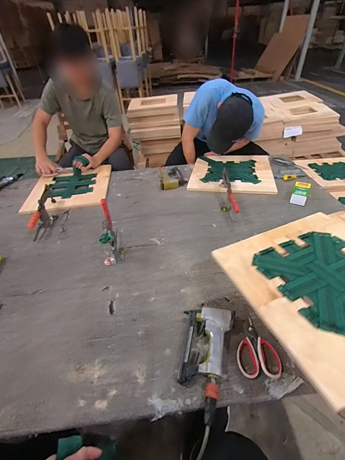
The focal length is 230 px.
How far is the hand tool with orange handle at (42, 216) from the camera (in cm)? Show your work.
Endpoints: (50, 185), (34, 241)
True size: about 25.4 cm
Size in pixels = sqrt((50 - 34)^2 + (241 - 185)^2) = 58 px
Depth = focal length * true size / size in pixels = 230 * 25.4 / 58 = 100.7 cm
